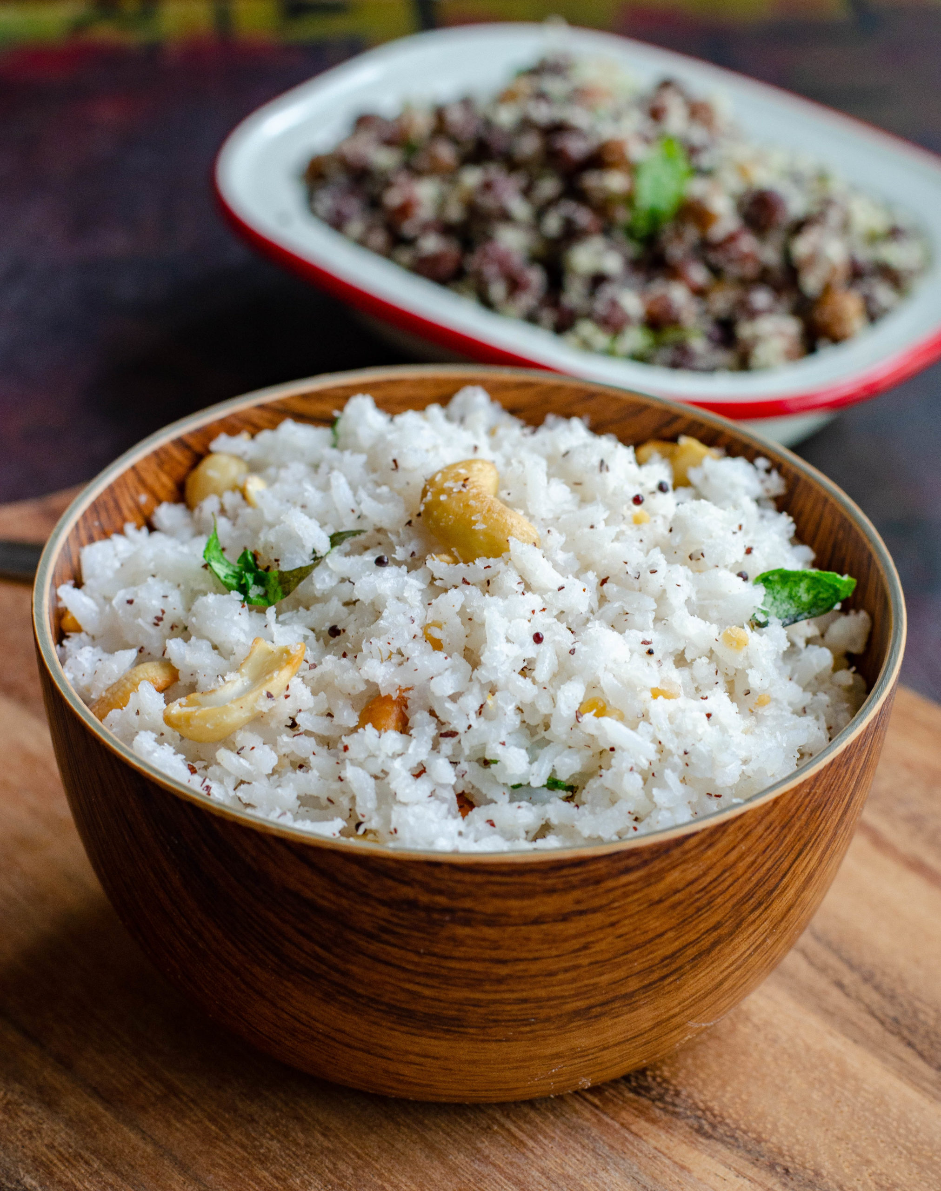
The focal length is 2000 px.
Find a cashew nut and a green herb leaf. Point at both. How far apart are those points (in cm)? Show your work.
Cashew nut: pixel (236, 694), depth ≈ 27.4 cm
Green herb leaf: pixel (260, 578), depth ≈ 29.6 cm
Offset across the image ≈ 1.6 cm
Depth offset = 29.6 - 27.4 = 2.2 cm
Straight-line distance = √(offset across the image² + depth offset²) = √(1.6² + 2.2²) = 2.7 cm
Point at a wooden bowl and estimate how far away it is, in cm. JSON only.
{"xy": [451, 915], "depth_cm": 24.6}
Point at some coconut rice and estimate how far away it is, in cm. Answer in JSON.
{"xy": [476, 643], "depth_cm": 27.7}
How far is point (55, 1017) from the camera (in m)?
0.300
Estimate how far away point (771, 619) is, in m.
0.292
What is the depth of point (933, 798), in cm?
34.8
